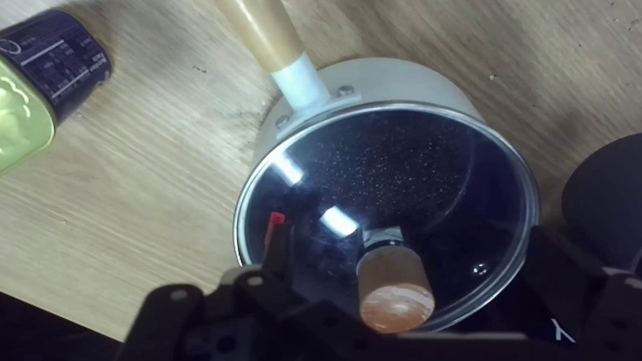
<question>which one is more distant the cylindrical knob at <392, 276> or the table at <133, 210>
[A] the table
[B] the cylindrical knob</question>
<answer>[A]</answer>
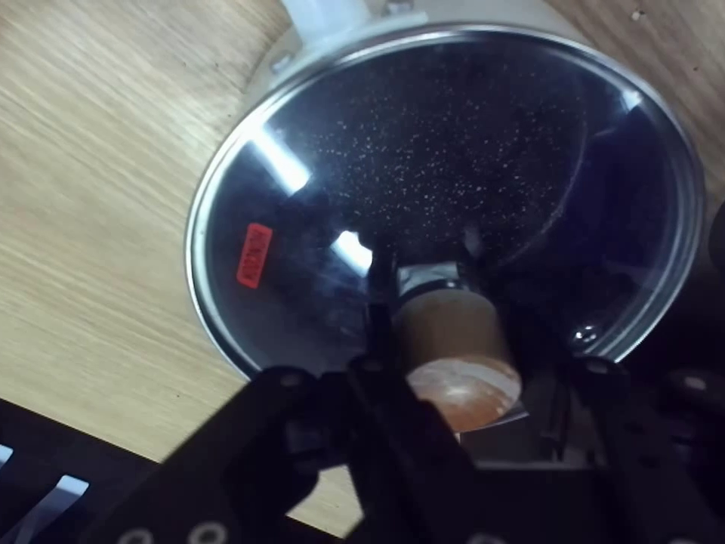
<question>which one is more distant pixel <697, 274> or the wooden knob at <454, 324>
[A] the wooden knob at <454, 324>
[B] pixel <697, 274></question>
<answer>[B]</answer>
